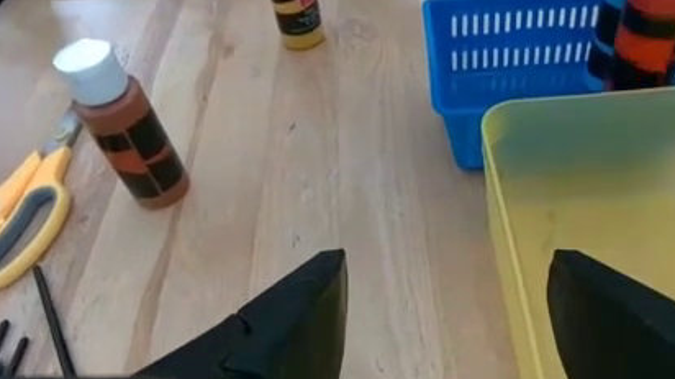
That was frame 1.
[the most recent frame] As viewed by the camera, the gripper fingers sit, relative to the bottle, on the right.
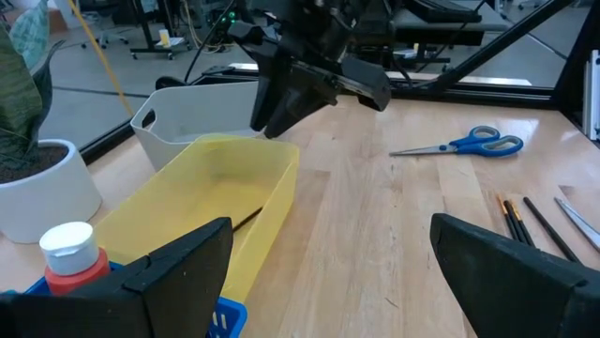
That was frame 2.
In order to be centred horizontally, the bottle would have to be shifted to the right.
